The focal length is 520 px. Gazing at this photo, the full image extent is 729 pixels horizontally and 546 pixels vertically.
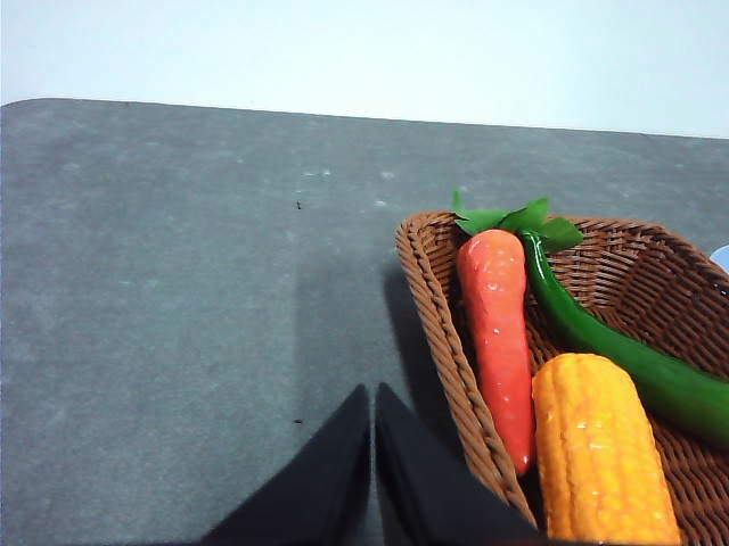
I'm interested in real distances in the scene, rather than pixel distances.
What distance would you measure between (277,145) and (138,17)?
0.755 ft

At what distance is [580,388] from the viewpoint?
0.22 meters

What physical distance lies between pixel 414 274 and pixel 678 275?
185 millimetres

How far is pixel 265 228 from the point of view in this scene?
0.44 meters

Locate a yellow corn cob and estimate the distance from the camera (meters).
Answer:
[597, 449], 0.197 meters

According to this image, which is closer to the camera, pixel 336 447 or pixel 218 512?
pixel 336 447

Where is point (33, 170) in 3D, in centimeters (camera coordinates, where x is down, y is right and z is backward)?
(-9.5, -31.9, -48.0)

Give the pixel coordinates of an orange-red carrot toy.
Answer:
[500, 330]

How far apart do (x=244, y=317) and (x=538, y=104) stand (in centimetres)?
59.8

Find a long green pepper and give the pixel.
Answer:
[615,354]

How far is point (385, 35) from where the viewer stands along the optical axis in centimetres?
67.4

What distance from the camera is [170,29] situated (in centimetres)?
63.4

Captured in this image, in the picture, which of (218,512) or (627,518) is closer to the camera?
(627,518)

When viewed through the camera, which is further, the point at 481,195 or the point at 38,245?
the point at 481,195

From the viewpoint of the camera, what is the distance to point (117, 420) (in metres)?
0.26

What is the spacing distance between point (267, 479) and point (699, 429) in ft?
0.68

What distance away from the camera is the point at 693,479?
24.5cm

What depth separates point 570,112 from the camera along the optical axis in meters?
0.77

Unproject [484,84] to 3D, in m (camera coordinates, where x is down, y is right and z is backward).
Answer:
(-0.265, 0.148, -0.731)

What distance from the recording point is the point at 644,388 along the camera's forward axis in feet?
0.89
